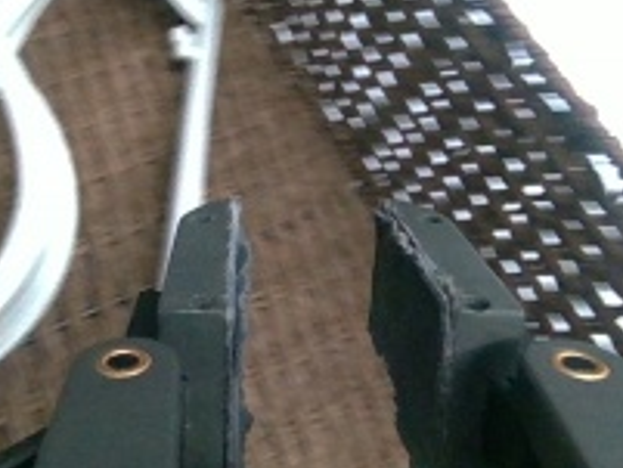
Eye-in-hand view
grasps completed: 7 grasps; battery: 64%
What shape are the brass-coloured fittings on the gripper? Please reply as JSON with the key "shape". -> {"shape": "ring"}
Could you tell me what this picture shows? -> A dark two-fingered gripper is held open over a brown woven surface, with a curved white object and a thin pale rod on the left and a see-through woven side on the right.
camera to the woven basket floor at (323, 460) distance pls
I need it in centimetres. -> 25.1 centimeters
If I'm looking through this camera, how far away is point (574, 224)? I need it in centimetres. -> 22.9 centimeters
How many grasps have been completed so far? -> 7 grasps have been completed.
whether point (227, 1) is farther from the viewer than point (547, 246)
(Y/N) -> Y
